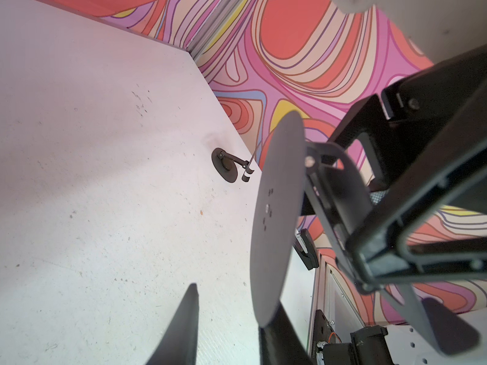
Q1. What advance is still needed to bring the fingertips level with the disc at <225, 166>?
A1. about 36.3 centimetres

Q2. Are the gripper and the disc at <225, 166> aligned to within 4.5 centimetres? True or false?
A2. false

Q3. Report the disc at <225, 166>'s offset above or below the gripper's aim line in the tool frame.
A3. down by 9.7 centimetres

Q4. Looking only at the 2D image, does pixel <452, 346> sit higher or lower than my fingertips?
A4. lower

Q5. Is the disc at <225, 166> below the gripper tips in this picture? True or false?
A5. false

